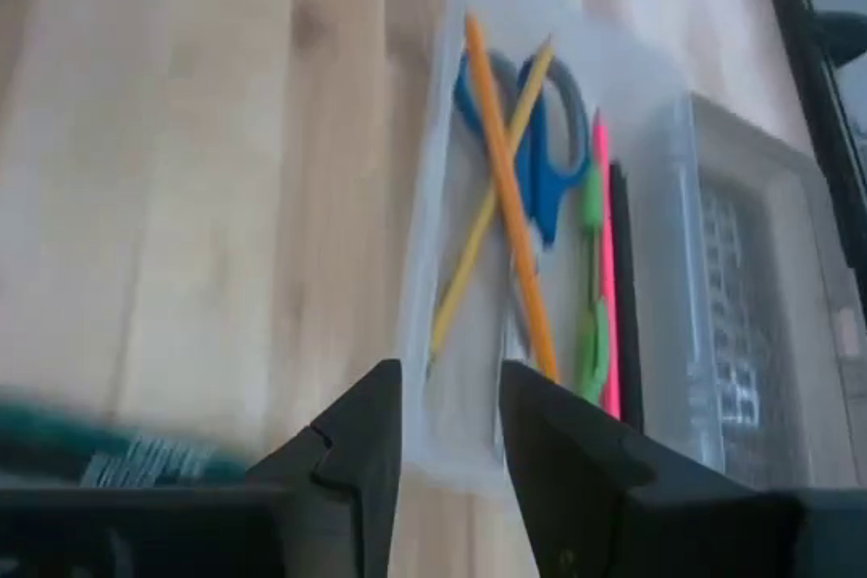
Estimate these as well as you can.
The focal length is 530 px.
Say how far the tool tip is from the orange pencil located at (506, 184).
Around 12.8 centimetres
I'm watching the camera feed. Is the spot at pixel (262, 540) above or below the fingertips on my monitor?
Below
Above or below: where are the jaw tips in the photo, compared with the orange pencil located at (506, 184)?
Below
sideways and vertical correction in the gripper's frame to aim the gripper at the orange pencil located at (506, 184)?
Right: 3.1 centimetres / up: 2.1 centimetres
